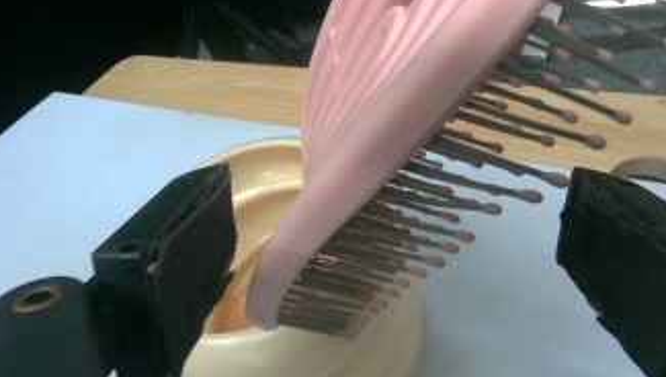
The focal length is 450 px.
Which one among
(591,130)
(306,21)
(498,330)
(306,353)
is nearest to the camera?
(306,353)

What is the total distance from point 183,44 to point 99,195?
46.15 inches

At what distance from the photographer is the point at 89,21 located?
1.145 meters

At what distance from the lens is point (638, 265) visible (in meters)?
0.071

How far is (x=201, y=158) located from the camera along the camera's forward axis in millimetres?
347

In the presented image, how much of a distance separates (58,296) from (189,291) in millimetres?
19

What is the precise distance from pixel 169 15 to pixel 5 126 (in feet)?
1.806

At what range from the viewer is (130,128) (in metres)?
0.402

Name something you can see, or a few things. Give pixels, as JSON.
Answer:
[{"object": "brush", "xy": [410, 56]}]

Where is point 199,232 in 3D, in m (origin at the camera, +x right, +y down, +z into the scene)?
(-0.024, 0.008, 0.081)

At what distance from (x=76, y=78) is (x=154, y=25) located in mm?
287

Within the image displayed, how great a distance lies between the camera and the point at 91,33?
1.161 m

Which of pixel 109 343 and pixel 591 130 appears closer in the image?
pixel 109 343

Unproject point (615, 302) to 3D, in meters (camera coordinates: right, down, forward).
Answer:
(0.051, 0.020, 0.078)

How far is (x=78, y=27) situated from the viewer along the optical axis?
112.6 cm

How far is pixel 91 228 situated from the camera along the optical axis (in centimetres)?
32.7

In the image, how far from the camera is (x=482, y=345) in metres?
0.205

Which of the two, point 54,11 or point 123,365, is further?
point 54,11
